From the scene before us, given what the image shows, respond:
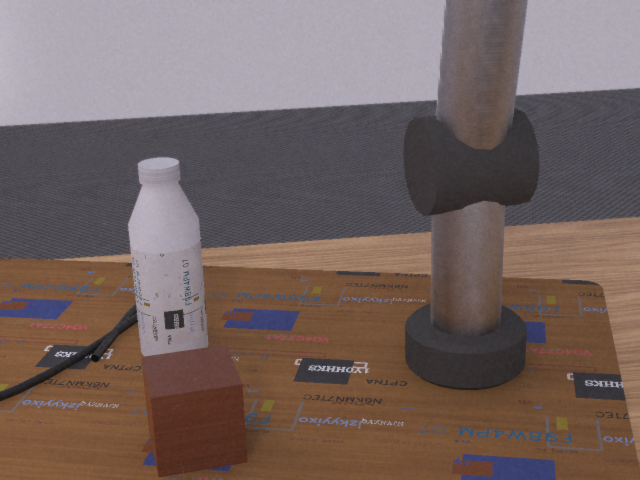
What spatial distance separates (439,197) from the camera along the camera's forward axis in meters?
0.69

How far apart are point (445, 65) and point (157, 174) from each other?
0.731ft

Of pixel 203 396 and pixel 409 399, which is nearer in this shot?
pixel 203 396

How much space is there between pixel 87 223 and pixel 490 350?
3.18 metres

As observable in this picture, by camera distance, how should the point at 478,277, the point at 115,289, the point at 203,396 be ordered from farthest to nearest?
the point at 115,289 → the point at 478,277 → the point at 203,396

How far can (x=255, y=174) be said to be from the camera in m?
4.25

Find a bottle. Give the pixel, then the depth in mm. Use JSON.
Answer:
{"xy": [167, 262], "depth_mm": 760}

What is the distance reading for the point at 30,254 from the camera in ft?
11.41

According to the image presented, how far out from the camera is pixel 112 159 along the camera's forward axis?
4.51 m

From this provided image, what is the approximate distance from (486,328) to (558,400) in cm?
7.0

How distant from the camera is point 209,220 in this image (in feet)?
12.28

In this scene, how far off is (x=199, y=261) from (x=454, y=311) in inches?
7.68

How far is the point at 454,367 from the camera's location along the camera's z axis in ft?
2.38

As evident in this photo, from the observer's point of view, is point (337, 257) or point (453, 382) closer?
point (453, 382)

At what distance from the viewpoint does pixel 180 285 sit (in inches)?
30.29

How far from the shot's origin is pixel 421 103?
5305 mm

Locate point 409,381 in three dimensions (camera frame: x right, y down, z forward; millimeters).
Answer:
(65, 103, 750)

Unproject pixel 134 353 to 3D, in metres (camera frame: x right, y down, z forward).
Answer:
(-0.144, 0.088, 0.805)
